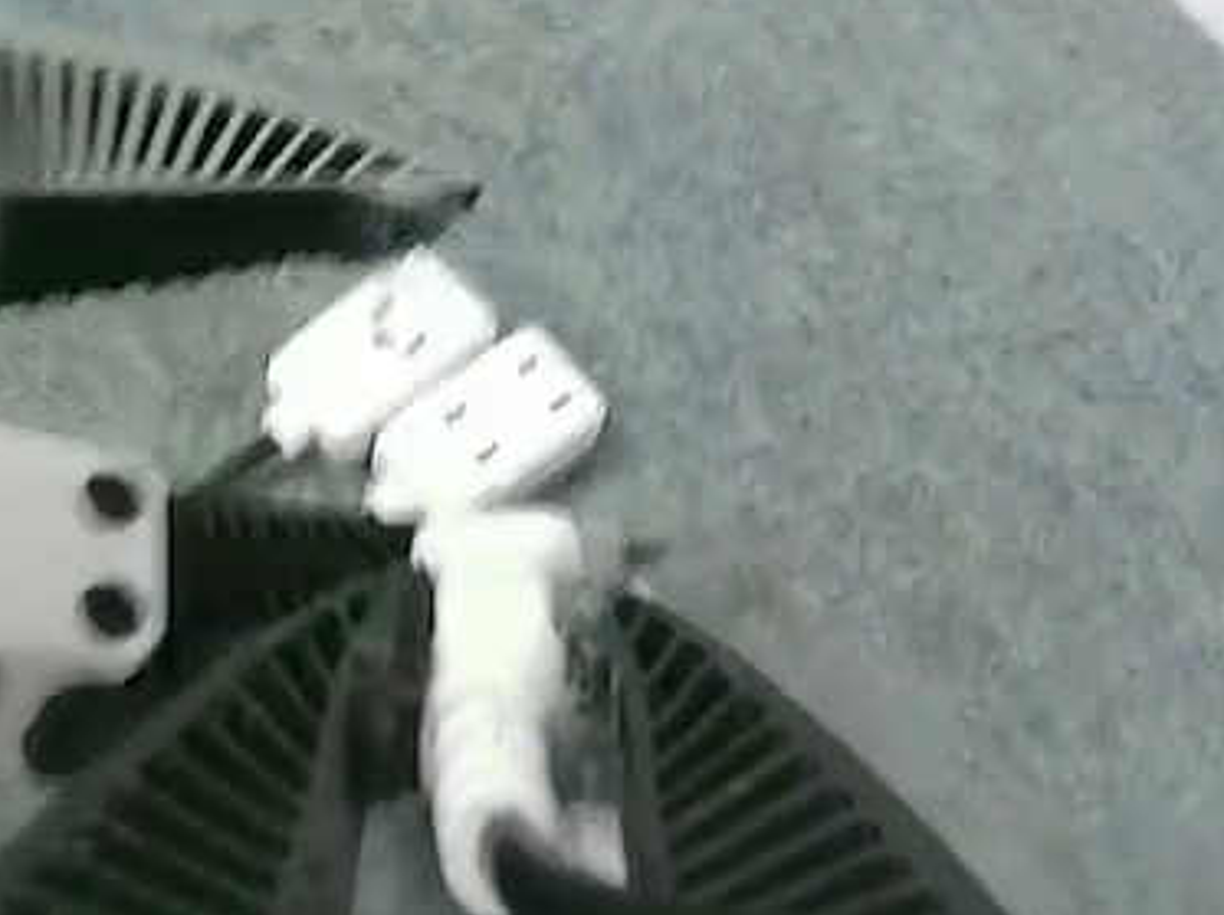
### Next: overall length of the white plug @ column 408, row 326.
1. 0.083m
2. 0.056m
2.

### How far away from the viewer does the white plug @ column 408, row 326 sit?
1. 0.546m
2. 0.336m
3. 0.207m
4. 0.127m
2.

